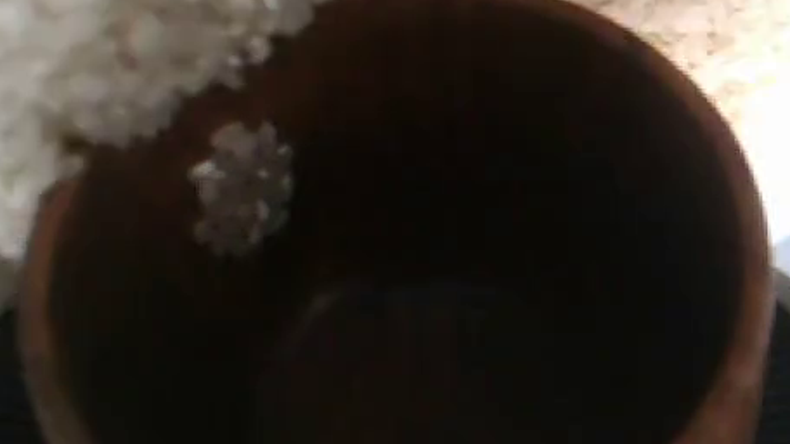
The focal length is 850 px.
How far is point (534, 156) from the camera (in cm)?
11.5
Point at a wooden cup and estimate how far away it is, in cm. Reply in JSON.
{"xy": [420, 292], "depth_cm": 13.6}
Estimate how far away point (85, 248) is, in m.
0.095
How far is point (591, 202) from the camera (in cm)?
11.3
